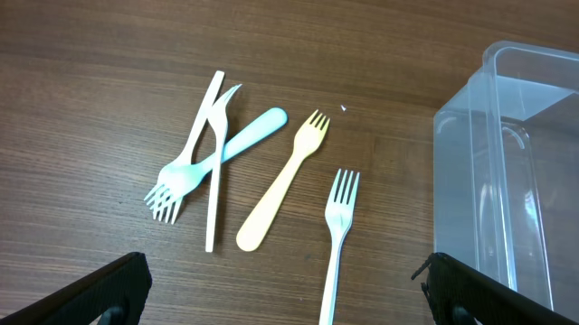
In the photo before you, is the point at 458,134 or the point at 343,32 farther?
the point at 343,32

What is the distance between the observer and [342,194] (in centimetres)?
28.7

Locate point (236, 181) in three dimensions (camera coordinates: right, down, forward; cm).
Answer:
(-5.2, 1.7, 28.3)

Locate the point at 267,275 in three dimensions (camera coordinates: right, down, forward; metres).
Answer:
(-0.020, 0.099, 0.258)

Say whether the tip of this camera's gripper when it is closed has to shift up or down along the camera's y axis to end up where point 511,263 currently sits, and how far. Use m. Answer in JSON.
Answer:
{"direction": "down", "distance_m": 0.030}

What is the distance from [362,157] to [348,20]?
0.182 metres

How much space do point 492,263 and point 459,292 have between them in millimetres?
156

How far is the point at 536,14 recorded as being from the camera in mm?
395

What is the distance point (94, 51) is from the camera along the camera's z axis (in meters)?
0.317

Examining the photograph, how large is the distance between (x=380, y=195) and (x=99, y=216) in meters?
0.263

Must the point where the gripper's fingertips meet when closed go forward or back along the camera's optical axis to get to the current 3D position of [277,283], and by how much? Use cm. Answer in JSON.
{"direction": "forward", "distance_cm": 16.2}

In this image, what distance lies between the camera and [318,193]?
287 mm

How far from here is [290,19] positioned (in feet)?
1.165

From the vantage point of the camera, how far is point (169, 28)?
33.6 centimetres

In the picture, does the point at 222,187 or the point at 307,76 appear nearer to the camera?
the point at 222,187

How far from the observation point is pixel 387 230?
0.281m

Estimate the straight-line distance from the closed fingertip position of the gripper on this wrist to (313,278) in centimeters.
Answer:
18.0

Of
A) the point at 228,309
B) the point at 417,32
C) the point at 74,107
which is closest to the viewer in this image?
the point at 228,309

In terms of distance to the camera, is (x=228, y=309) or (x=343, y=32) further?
(x=343, y=32)

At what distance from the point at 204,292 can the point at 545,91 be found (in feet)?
1.191

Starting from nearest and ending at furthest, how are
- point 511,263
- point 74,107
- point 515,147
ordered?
1. point 511,263
2. point 74,107
3. point 515,147

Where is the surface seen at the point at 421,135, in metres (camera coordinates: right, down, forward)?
(0.142, -0.030, 0.318)

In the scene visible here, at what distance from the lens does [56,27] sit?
0.323 metres

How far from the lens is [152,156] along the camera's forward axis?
0.931ft

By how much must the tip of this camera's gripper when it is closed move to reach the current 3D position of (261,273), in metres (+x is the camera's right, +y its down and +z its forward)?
(-0.025, 0.064, 0.163)

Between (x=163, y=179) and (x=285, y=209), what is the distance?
0.373 feet

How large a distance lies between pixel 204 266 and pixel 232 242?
0.031 m
